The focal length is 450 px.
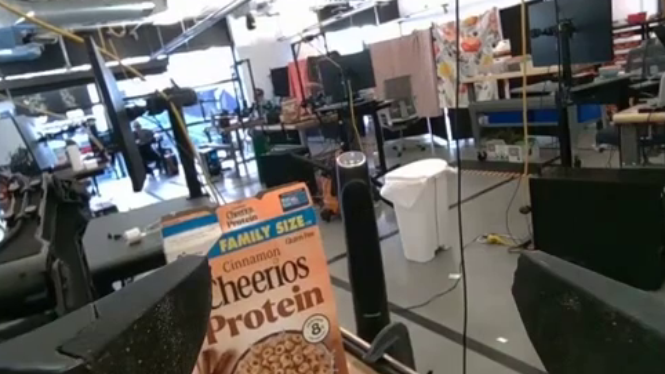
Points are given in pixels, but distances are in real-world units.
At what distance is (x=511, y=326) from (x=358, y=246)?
3.212 feet

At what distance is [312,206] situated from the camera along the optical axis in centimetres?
62.0

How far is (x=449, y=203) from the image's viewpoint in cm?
343.2

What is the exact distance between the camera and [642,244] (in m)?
2.247

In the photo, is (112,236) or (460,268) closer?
(112,236)

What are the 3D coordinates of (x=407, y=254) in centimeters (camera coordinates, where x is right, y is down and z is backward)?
(54.0, 48.5, -323.0)

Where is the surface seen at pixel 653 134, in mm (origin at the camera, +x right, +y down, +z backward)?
(1802, -295, -2518)

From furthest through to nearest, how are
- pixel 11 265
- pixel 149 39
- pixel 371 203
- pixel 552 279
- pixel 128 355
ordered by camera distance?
pixel 149 39 → pixel 371 203 → pixel 11 265 → pixel 552 279 → pixel 128 355

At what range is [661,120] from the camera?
7.434 feet

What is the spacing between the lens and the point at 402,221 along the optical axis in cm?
319.3

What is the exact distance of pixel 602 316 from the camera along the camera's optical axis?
7.9 centimetres

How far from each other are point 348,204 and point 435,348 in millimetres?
898

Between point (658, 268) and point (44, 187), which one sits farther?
point (658, 268)

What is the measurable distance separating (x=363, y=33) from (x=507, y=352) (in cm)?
423.5

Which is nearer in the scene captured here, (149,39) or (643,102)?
(643,102)

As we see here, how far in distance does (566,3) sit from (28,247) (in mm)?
3051

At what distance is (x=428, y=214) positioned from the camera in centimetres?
310.0

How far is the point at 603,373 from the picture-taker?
3.10 inches

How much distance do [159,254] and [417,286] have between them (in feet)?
6.386

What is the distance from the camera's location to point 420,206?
306.1cm

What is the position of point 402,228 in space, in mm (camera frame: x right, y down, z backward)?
(498, 296, -3215)

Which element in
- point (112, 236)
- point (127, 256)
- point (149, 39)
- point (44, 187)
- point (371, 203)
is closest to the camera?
point (44, 187)

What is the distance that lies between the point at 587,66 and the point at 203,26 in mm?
4103
